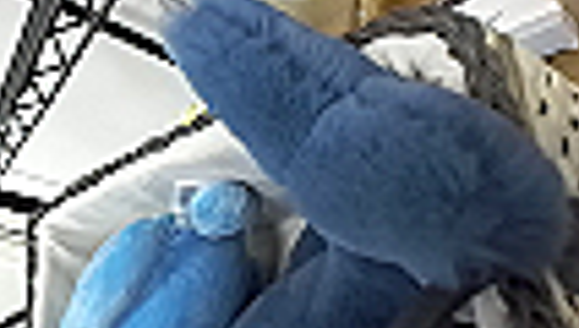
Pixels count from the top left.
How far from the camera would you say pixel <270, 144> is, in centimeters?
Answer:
It's about 11.6 cm away.
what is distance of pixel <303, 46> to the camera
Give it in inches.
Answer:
Depth: 4.5 in.
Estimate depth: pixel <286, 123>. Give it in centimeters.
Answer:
Depth: 11.4 cm.
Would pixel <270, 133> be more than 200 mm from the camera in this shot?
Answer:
No.
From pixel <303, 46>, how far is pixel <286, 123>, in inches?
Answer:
Around 0.8 in.
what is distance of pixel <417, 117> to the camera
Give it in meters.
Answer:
It's roughly 0.109 m from the lens.
